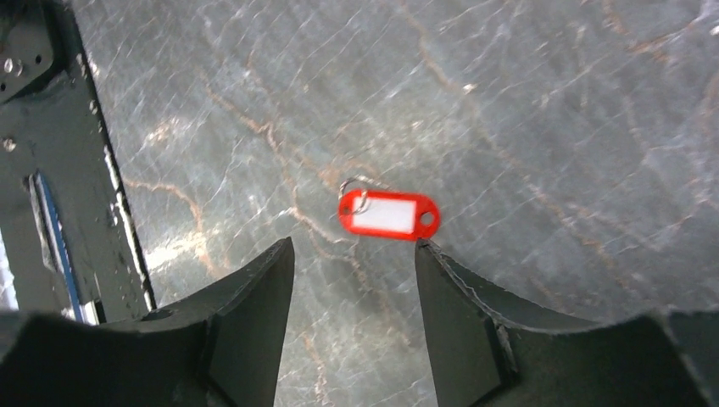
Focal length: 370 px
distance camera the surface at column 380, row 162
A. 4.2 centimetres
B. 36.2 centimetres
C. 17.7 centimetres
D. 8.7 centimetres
C
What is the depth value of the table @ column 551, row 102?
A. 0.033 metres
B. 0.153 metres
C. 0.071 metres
B
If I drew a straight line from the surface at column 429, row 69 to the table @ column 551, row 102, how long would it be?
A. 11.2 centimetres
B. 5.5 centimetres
B
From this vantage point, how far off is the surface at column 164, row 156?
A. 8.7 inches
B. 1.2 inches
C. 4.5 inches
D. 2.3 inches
A
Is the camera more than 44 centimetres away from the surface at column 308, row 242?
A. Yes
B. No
B
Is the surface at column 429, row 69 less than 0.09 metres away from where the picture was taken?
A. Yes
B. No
B
